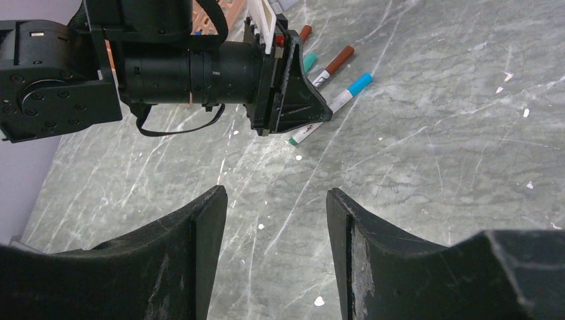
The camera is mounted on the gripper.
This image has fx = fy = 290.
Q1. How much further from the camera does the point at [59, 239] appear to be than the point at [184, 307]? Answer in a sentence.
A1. Depth difference is 45.0 cm.

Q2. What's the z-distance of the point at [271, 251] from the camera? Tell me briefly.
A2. Somewhere near 33.3 cm.

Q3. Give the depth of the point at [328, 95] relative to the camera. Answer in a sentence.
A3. I'd say 36.1 cm.

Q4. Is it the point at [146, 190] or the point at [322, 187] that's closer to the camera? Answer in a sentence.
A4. That would be the point at [322, 187].

